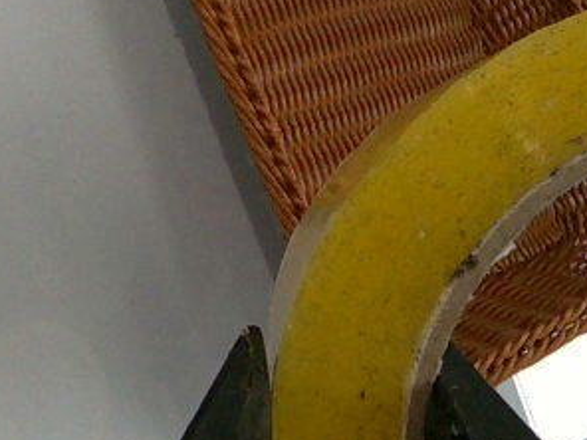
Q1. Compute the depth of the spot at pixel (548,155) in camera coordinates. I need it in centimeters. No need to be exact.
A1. 9 cm

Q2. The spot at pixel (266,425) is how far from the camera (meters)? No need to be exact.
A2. 0.08 m

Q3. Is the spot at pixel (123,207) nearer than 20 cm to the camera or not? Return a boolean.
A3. false

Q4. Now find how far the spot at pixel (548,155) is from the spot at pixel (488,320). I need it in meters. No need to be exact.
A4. 0.32 m

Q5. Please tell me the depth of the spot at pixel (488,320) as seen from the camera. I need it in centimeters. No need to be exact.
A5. 40 cm

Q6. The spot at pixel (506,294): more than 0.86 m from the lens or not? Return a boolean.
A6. false

